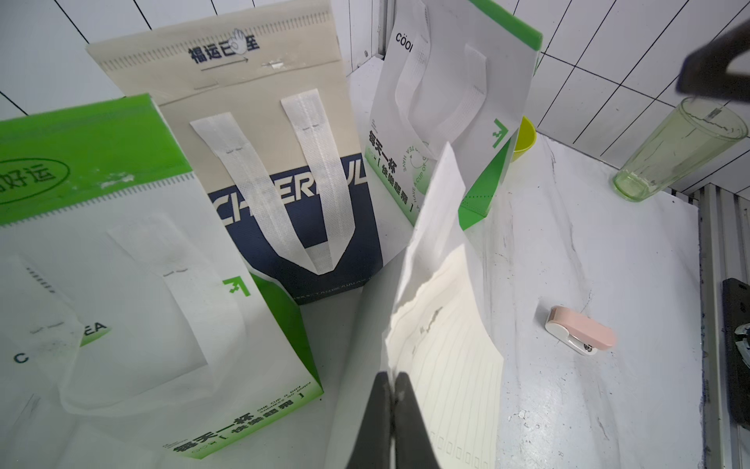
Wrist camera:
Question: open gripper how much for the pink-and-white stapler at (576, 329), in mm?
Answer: Around 43 mm.

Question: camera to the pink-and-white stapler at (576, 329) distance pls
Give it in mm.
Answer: Around 311 mm.

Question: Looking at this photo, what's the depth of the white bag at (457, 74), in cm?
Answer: Around 25.6 cm.

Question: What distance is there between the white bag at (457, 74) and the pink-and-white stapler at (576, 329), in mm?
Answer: Around 300 mm.

